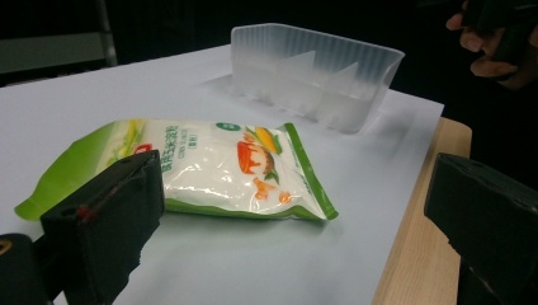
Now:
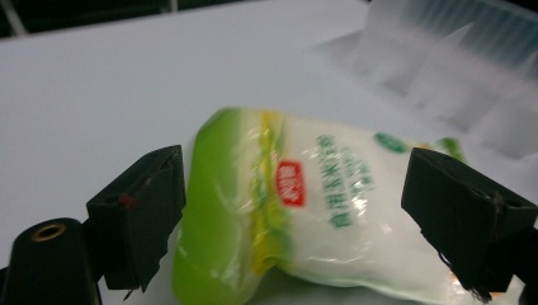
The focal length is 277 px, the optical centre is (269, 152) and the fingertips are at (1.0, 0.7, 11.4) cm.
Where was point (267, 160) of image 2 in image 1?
[127, 147]
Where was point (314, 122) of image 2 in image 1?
[167, 120]
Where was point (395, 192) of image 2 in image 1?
[214, 149]
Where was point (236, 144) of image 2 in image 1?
[105, 141]
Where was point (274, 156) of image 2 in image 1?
[134, 144]
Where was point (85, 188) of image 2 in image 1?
out of view
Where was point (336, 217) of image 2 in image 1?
[164, 167]
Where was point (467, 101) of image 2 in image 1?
[313, 102]
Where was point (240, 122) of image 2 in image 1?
[113, 128]
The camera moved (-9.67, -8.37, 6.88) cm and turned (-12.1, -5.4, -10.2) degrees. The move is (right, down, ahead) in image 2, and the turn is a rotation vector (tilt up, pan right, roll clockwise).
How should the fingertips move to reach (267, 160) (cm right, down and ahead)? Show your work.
In image 1: (127, 147)
Lens distortion: small
Without the rotation = (127, 147) rotated by (12.1, 5.4, 10.2) degrees = (162, 66)
Parallax in x = 162 − 267 = -105 px
Pixels from centre = 162 − 269 = -107 px
Depth = (focal length × move right − pixels from centre × move ahead) / parallax = (277 × (-9.67) − (-107) × 6.88) / (-105) = (-2678.59 − (-736.16)) / (-105) = -1942.43 / (-105) = 18.5 cm
Right of the camera = (x − centre x) × depth / focal length = (267 − 269) × 18.5 / 277 = -0.1 cm
Down from the camera = (y − centre y) × depth / focal length = (160 − 152) × 18.5 / 277 = 0.5 cm
Offset = (right, down, depth) − fingertips = (-0.1, 0.5, 18.5) − (1.0, 0.7, 11.4) = (-1.1, -0.2, 7.1) cm
Is that point where the fingertips would close? no
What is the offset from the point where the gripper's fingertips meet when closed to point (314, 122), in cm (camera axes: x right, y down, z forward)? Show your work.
In image 1: (167, 120)
Lens distortion: small
Without the rotation = (167, 120) rotated by (12.1, 5.4, 10.2) degrees = (204, 44)
Parallax in x = 204 − 314 = -110 px
Pixels from centre = 204 − 269 = -65 px
Depth = (focal length × move right − pixels from centre × move ahead) / parallax = (277 × (-9.67) − (-65) × 6.88) / (-110) = (-2678.59 − (-447.2)) / (-110) = -2231.39 / (-110) = 20.3 cm
Right of the camera = (x − centre x) × depth / focal length = (314 − 269) × 20.3 / 277 = 3.3 cm
Down from the camera = (y − centre y) × depth / focal length = (122 − 152) × 20.3 / 277 = -2.2 cm
Offset = (right, down, depth) − fingertips = (3.3, -2.2, 20.3) − (1.0, 0.7, 11.4) = (2.3, -2.9, 8.9) cm
Is that point where the fingertips would close? no
